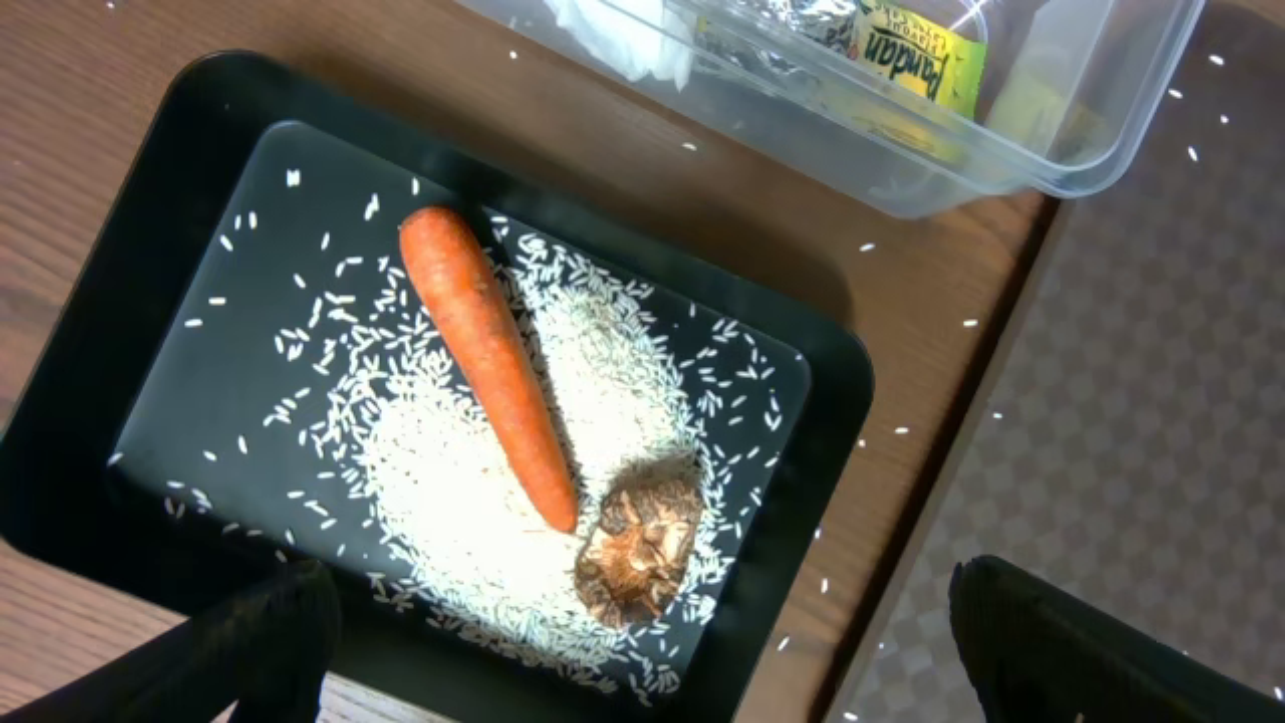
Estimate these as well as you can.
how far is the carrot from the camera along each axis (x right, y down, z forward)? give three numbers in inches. [-2.9, -1.5, 9.4]
